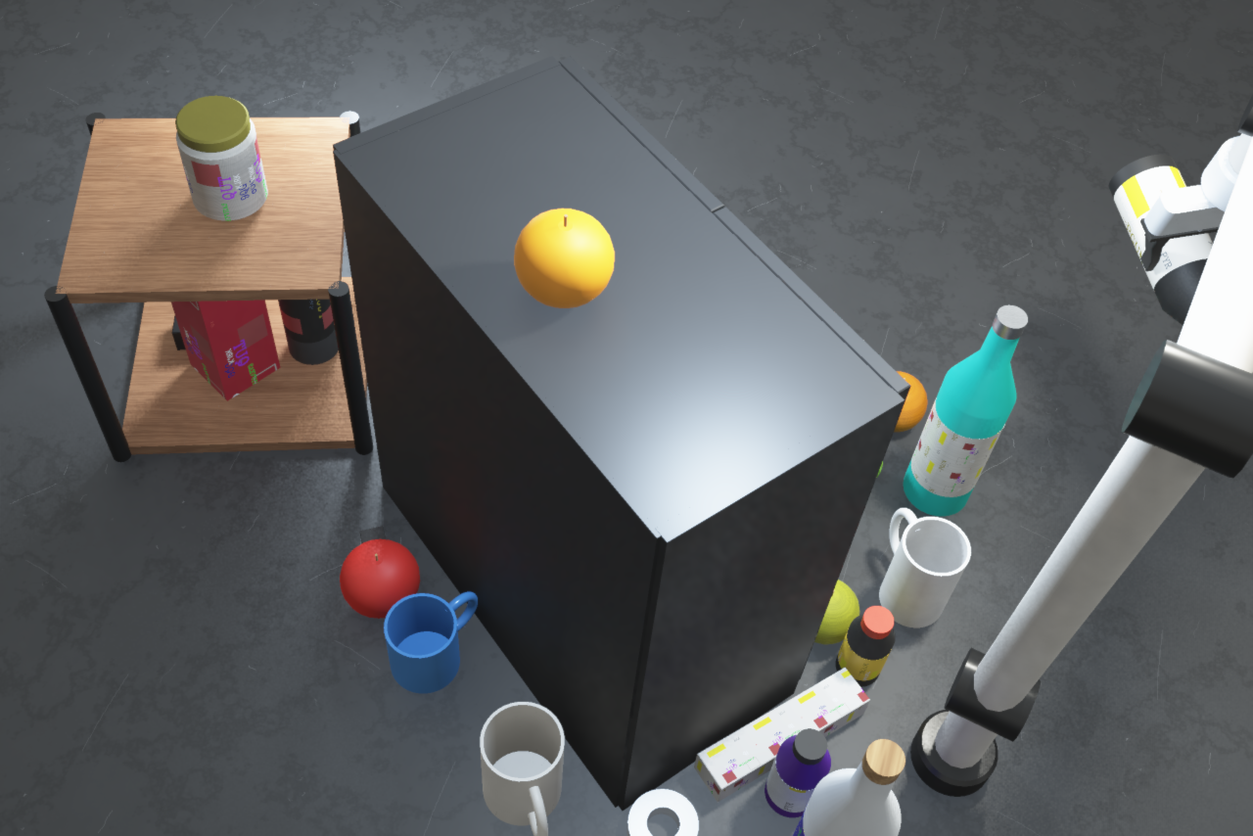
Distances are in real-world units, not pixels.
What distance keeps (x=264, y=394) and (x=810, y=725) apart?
2.360 feet

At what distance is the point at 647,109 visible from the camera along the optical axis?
6.250 ft

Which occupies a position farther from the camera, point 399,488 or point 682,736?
point 399,488

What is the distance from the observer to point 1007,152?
1.90 meters

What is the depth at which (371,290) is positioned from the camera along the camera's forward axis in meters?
1.19

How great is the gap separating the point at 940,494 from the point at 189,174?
859 mm

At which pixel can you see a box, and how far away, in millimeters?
(774, 728), 1316 millimeters

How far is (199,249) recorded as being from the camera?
1.33 m

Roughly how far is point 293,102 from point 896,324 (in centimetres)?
88.4

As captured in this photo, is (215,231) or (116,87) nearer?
(215,231)

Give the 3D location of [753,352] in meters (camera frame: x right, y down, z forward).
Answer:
(0.094, -0.049, 0.999)

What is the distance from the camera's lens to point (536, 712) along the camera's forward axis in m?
1.24

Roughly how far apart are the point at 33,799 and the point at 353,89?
3.442 ft

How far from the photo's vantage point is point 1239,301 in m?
0.84

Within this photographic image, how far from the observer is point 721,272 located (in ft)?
3.43

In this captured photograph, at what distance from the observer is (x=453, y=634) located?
4.284ft

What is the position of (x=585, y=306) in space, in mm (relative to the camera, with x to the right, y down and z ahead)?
(-31, -84, 1015)

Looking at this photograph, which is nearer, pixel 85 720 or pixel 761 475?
pixel 761 475
